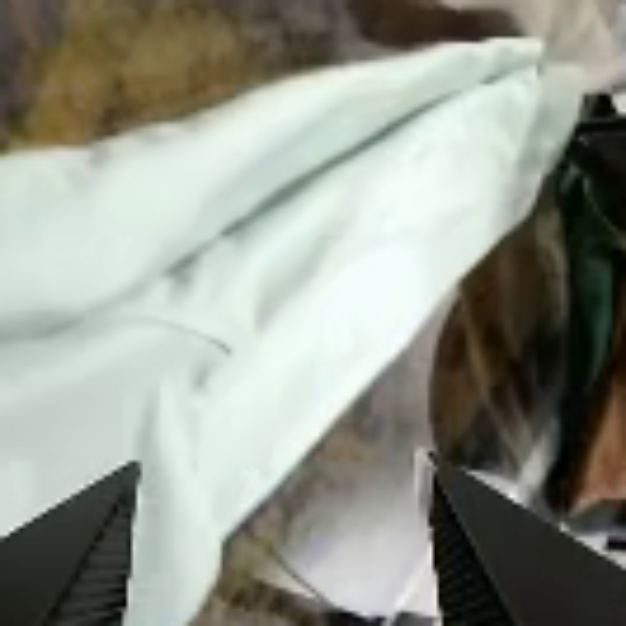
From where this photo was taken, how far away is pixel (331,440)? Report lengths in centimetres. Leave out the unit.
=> 58.4
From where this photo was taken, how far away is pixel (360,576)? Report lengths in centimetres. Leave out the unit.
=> 63.9
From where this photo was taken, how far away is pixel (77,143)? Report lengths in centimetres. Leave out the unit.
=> 38.1
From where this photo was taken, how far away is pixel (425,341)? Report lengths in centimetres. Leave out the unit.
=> 69.8
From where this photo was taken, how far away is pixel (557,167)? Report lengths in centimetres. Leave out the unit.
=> 90.5
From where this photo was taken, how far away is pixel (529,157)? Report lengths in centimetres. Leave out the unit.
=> 81.8
